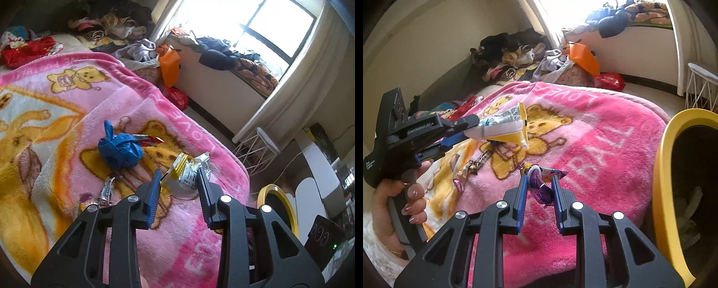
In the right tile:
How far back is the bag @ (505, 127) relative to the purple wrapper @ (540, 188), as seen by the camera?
0.07 m
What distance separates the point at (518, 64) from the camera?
1.50 m
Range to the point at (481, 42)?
1.32 m
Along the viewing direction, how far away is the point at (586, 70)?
1.23 m
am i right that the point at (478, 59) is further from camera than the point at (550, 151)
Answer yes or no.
Yes
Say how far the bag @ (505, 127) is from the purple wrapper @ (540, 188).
0.11 m
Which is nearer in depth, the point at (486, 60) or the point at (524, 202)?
The point at (524, 202)
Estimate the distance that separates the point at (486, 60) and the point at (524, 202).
1.80 m
